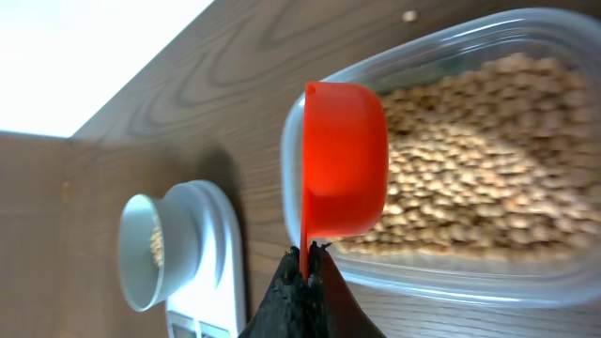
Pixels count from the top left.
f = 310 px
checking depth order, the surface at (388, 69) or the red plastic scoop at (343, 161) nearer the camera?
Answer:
the red plastic scoop at (343, 161)
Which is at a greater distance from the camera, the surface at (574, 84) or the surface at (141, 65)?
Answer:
the surface at (141, 65)
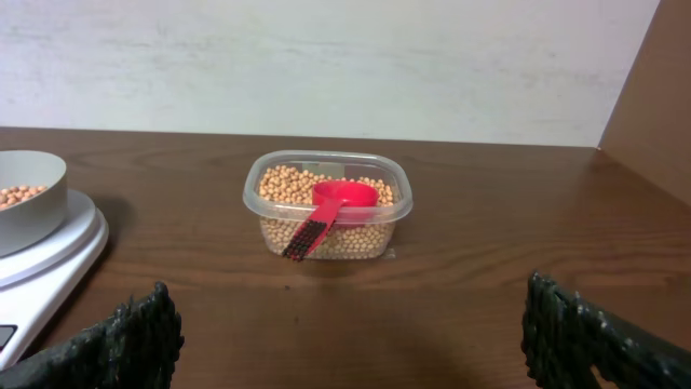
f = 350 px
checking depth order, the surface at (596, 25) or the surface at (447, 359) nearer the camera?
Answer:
the surface at (447, 359)
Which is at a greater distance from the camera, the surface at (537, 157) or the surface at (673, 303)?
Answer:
the surface at (537, 157)
